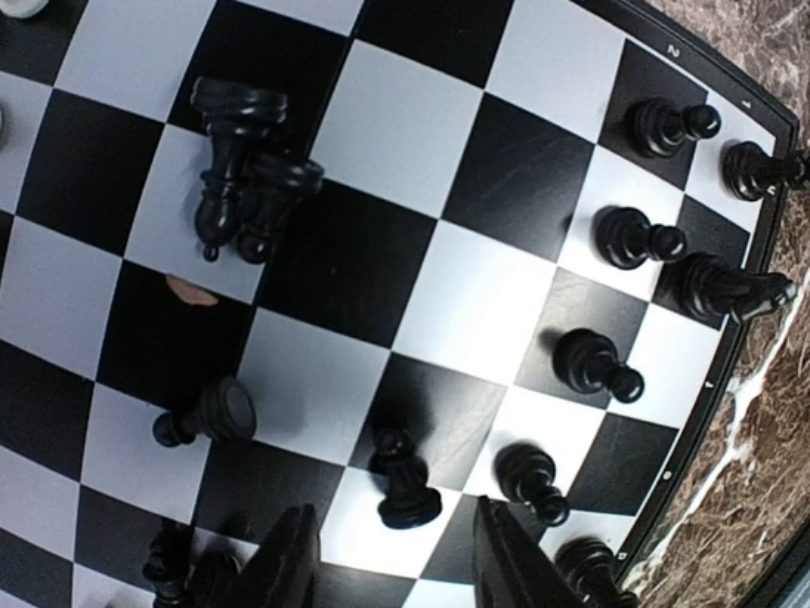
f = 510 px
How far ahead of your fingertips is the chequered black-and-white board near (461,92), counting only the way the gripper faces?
Estimated 5.3cm.
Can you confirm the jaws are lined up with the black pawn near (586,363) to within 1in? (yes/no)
no
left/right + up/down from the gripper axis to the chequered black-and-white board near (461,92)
Move the gripper 1.5cm to the right and 7.6cm up.
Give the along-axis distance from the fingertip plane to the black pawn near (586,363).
3.1cm ahead.
